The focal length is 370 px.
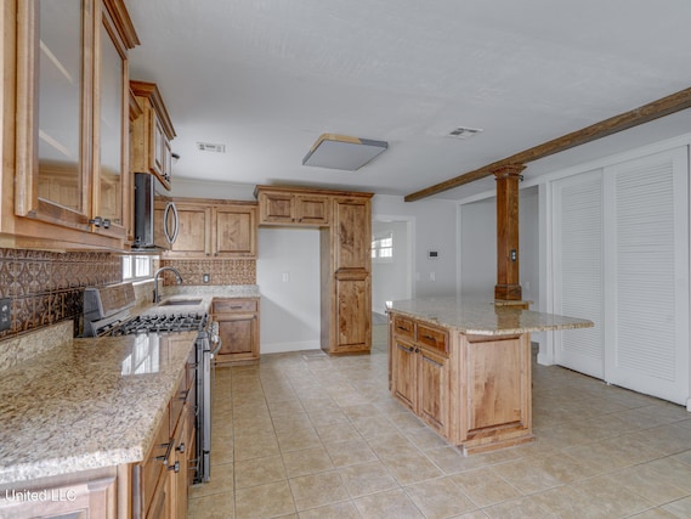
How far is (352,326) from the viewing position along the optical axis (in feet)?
16.2

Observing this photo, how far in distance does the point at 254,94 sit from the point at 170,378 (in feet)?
6.05

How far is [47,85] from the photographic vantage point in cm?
97

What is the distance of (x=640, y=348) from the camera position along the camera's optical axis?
340 centimetres

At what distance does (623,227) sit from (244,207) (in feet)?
13.6

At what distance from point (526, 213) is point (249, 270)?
15.1 ft

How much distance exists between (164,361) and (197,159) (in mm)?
2940

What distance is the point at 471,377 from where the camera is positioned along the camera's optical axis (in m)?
2.36

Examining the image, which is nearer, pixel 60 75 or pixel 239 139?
pixel 60 75

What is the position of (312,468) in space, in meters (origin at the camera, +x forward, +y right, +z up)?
(2.26, -0.20, -1.27)

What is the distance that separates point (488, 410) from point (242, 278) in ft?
11.7

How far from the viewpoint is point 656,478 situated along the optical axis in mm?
2074

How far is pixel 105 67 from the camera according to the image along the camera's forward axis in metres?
1.40

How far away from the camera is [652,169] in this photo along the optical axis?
328cm

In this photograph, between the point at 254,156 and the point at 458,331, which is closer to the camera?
the point at 458,331

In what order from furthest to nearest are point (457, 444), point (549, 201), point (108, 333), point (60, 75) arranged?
point (549, 201)
point (457, 444)
point (108, 333)
point (60, 75)

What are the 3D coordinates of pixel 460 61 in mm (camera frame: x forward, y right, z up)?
(1965, 621, 1063)

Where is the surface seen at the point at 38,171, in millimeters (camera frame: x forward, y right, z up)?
(894, -720, 205)

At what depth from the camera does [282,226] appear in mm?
5049

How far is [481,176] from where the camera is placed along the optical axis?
164 inches

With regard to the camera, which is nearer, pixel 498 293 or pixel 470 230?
pixel 498 293

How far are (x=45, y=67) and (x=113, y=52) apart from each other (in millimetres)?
667

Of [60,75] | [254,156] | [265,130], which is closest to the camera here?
[60,75]
